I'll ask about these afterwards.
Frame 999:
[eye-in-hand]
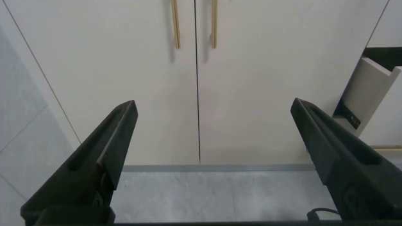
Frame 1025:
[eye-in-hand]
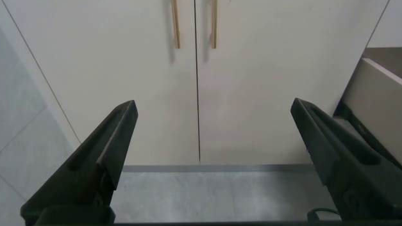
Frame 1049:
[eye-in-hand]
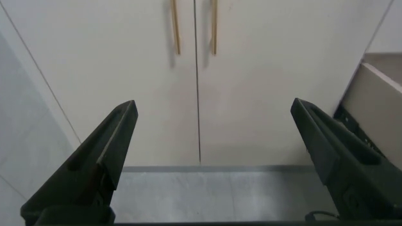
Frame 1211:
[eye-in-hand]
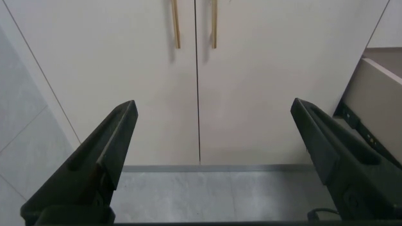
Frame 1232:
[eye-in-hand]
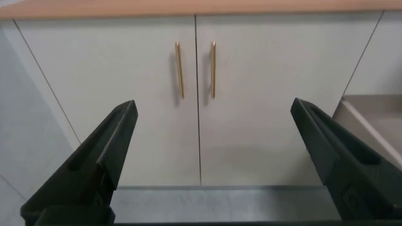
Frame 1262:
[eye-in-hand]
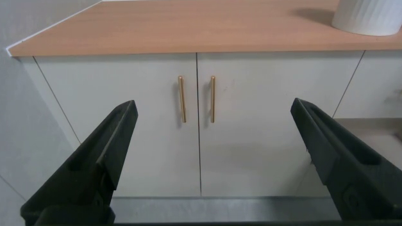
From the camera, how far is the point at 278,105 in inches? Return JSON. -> {"answer_in": 23.0}
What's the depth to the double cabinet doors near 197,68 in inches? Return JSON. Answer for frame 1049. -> {"answer_in": 20.3}
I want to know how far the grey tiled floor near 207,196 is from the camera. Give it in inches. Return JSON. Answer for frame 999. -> {"answer_in": 30.1}
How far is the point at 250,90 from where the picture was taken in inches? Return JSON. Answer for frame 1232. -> {"answer_in": 21.9}
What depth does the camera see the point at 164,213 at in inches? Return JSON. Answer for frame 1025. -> {"answer_in": 28.4}
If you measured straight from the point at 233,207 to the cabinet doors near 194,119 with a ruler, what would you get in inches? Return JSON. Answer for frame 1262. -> {"answer_in": 21.7}
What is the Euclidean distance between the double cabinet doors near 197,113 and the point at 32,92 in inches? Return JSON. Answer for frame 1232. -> {"answer_in": 17.4}
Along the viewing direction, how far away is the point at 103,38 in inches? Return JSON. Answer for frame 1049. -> {"answer_in": 18.4}
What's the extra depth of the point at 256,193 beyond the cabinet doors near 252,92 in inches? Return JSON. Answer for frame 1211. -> {"answer_in": 7.9}
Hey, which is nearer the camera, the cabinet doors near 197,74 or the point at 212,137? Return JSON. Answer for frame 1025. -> {"answer": "cabinet doors near 197,74"}
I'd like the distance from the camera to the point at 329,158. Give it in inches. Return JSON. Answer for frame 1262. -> {"answer_in": 3.5}
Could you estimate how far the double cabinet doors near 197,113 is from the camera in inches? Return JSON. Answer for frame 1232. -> {"answer_in": 23.8}
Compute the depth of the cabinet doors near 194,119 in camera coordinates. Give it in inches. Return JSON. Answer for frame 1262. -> {"answer_in": 24.3}
